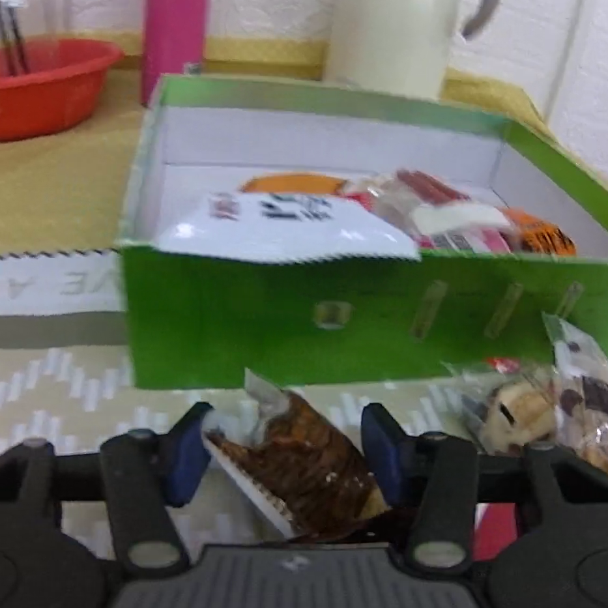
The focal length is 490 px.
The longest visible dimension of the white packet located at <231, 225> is 7.5 centimeters.
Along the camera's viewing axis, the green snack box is 16.6 centimeters out.
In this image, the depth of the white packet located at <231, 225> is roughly 15.2 centimeters.
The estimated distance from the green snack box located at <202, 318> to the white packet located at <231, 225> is 3.5 centimeters.
